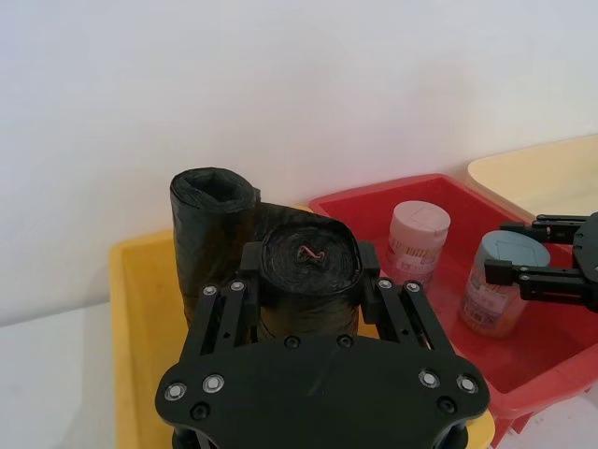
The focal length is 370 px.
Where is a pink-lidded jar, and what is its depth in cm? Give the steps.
Pixel: (420, 224)
Opposite edges: (389, 237), (441, 249)
Size in the image = sqrt((441 - 389)**2 + (249 - 237)**2) = 53 px
Actual size ~ 4.8 cm
Depth = focal length * actual size / size in the image = 370 * 4.8 / 53 = 33.5 cm
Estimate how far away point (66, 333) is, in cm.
31.0
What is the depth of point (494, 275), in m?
0.250
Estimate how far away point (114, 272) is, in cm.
29.2
